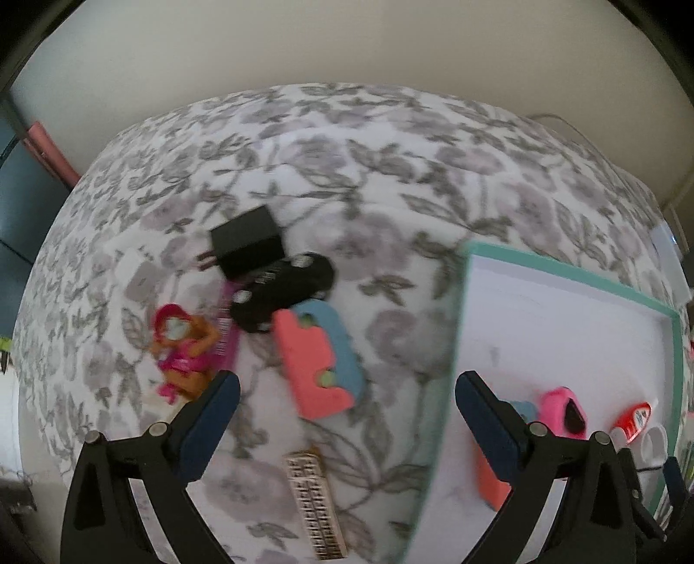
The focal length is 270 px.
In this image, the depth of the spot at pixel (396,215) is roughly 186 mm.
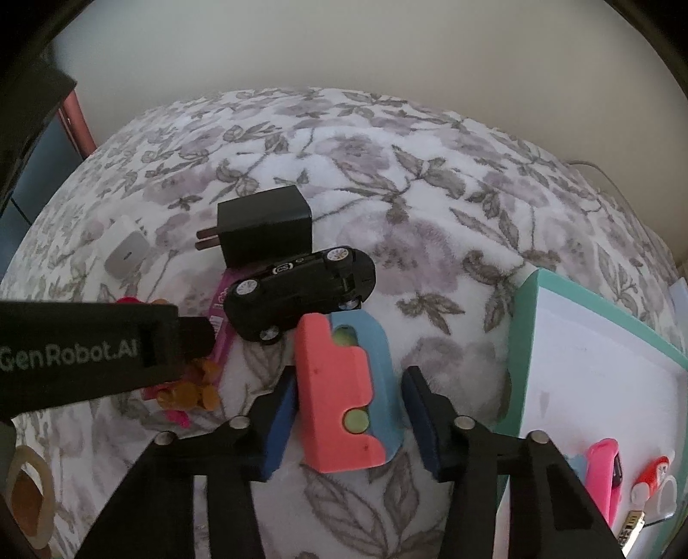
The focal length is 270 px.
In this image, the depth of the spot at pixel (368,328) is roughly 113 mm.
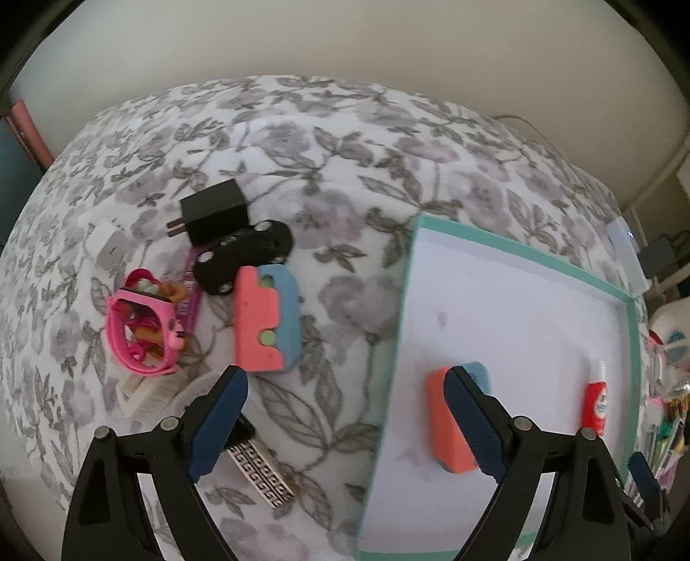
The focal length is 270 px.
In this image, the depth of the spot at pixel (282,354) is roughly 147 mm.
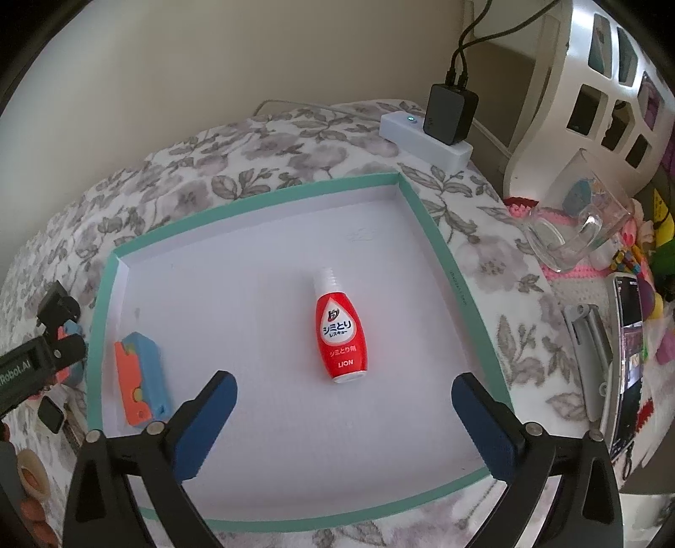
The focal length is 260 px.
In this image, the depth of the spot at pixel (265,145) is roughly 279 mm.
